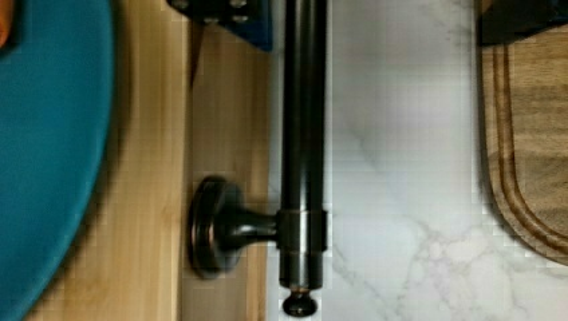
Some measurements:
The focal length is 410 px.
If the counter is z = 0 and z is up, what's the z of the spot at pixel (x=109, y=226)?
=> Measured up from the counter, the spot at pixel (x=109, y=226) is at 13.2cm.
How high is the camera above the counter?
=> The camera is 28.0cm above the counter.
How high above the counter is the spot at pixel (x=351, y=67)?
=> The spot at pixel (x=351, y=67) is 0.0cm above the counter.
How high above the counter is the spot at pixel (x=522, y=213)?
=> Relative to the counter, the height of the spot at pixel (x=522, y=213) is 1.6cm.
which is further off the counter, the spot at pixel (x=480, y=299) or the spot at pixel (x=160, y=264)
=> The one that's higher is the spot at pixel (x=160, y=264).
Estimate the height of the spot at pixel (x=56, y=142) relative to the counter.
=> The spot at pixel (x=56, y=142) is 13.9cm above the counter.
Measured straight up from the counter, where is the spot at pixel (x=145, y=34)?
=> The spot at pixel (x=145, y=34) is 13.2cm above the counter.
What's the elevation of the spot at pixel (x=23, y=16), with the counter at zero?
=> The spot at pixel (x=23, y=16) is 13.8cm above the counter.
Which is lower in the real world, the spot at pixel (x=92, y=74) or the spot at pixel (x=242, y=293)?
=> The one that's lower is the spot at pixel (x=242, y=293).
